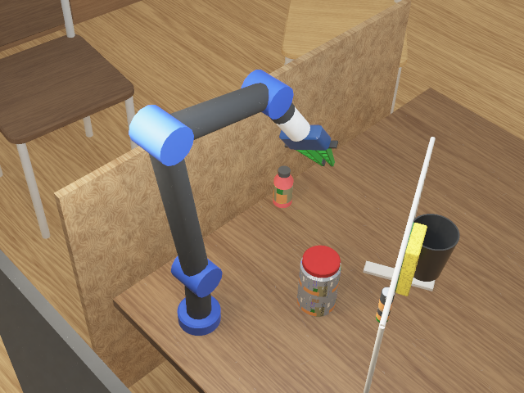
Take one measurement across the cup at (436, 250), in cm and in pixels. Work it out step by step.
Real span ≈ 11.8 cm
Endpoints: (436, 214), (436, 277)
Apparent span = 277 - 214 = 63 px
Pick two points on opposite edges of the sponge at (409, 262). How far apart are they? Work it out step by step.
Real span ≈ 12.9 cm
Endpoints: (401, 294), (420, 224)
Apparent span = √((420 - 401)² + (294 - 224)²) = 73 px
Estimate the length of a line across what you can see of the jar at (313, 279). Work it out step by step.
Real span ≈ 8.4 cm
Endpoints: (299, 278), (338, 283)
Apparent span = √((338 - 299)² + (283 - 278)²) = 39 px
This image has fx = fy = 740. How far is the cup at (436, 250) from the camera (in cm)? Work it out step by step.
Depth = focal length · real span / apparent span = 740 · 11.8 / 63 = 138.6 cm
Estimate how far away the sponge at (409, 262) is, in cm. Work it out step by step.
Depth = focal length · real span / apparent span = 740 · 12.9 / 73 = 130.8 cm
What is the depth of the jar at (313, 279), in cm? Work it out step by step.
Depth = focal length · real span / apparent span = 740 · 8.4 / 39 = 159.4 cm
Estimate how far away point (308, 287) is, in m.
1.548
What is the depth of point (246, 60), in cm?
332.2
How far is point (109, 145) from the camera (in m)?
2.902
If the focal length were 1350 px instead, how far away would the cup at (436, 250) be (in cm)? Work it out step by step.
Depth = focal length · real span / apparent span = 1350 · 11.8 / 63 = 252.9 cm
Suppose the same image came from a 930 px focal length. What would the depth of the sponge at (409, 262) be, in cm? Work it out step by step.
Depth = focal length · real span / apparent span = 930 · 12.9 / 73 = 164.3 cm
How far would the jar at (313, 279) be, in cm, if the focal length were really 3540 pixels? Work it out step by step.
Depth = focal length · real span / apparent span = 3540 · 8.4 / 39 = 762.5 cm
